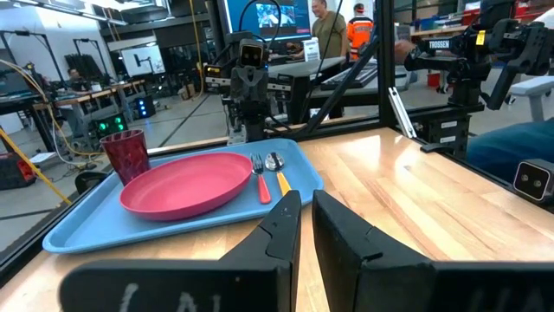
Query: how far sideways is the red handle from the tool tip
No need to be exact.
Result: left 4 centimeters
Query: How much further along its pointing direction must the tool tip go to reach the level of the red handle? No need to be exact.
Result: around 38 centimeters
